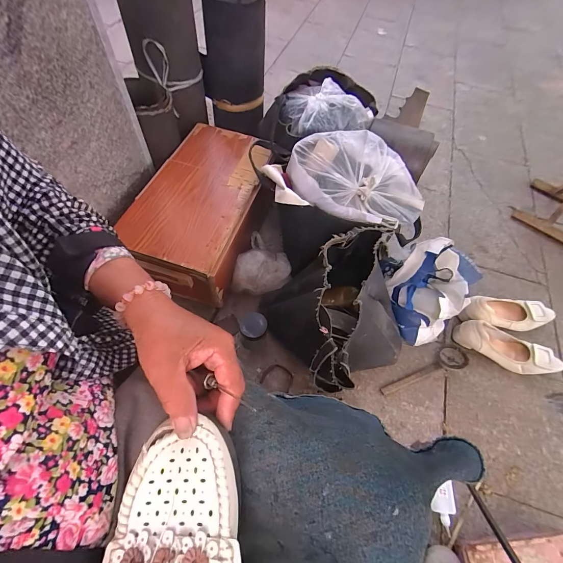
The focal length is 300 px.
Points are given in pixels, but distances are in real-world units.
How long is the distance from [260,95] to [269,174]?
0.460m

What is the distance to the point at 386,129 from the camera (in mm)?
914

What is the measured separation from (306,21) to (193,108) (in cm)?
192.2

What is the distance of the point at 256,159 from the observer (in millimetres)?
817

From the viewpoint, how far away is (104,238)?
0.274 meters

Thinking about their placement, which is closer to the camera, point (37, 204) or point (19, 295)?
point (19, 295)

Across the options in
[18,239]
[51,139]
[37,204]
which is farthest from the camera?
[51,139]

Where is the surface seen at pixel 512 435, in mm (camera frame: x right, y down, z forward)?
(514, 342, 662)

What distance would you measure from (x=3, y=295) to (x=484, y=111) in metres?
1.634

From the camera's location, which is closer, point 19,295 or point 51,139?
point 19,295

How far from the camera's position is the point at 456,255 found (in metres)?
0.732

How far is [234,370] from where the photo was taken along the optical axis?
9.53 inches

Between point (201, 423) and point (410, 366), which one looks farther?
point (410, 366)

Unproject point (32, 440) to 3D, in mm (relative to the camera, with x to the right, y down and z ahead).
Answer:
(-161, 103, 192)

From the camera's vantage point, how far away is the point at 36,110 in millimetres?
467

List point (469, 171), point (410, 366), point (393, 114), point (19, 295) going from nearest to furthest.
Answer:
point (19, 295), point (410, 366), point (469, 171), point (393, 114)

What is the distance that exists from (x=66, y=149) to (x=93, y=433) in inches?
20.73

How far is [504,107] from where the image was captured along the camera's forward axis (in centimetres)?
122.3

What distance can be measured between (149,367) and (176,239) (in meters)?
0.452

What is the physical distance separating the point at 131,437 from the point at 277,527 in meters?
0.139

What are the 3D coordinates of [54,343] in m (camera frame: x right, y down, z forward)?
(-0.145, 0.040, 0.190)

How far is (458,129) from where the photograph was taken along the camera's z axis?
1230mm

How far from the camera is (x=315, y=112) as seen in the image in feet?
2.448
